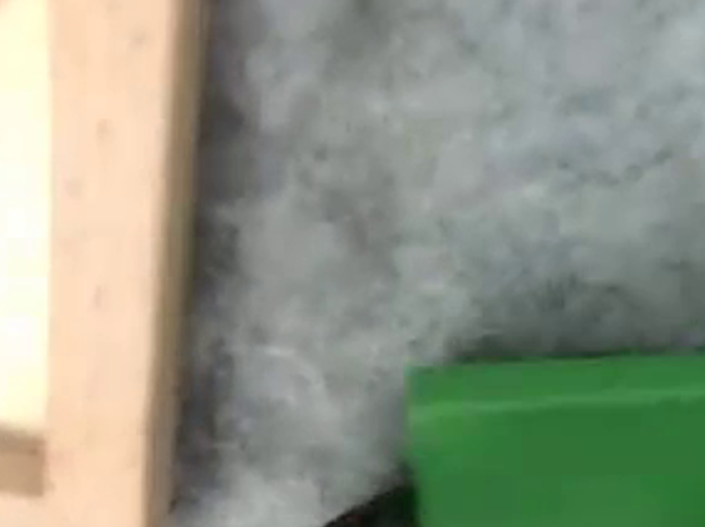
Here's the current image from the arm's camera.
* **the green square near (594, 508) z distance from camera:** 11 centimeters
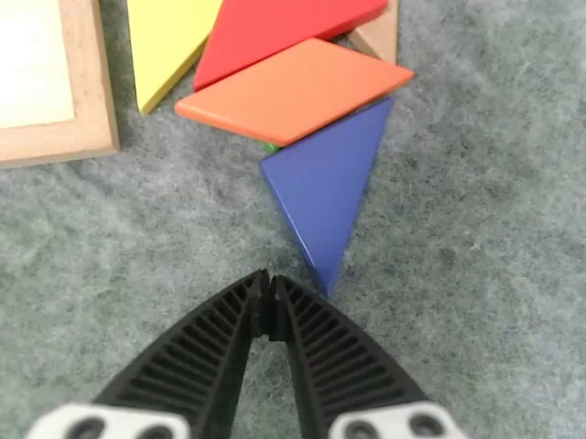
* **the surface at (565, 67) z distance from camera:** 15 centimeters
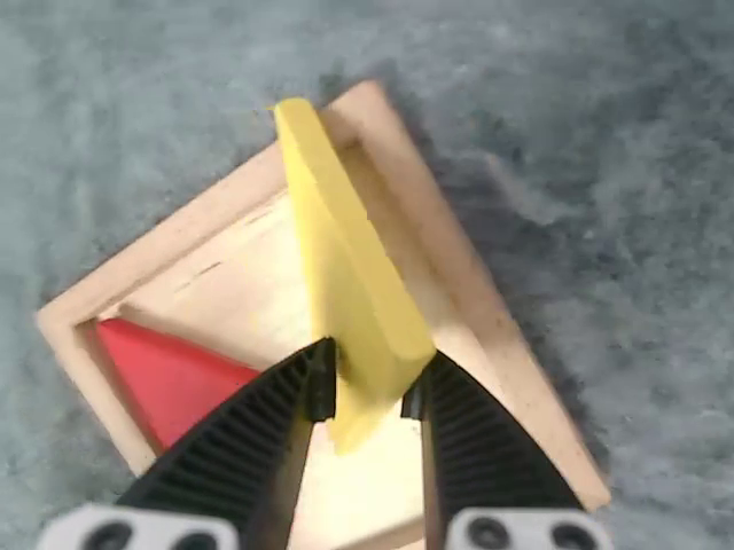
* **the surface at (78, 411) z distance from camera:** 18 centimeters
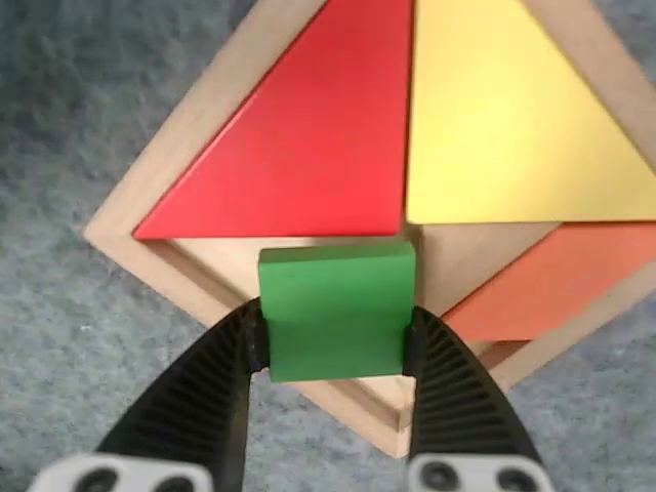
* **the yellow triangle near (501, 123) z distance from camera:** 11 centimeters
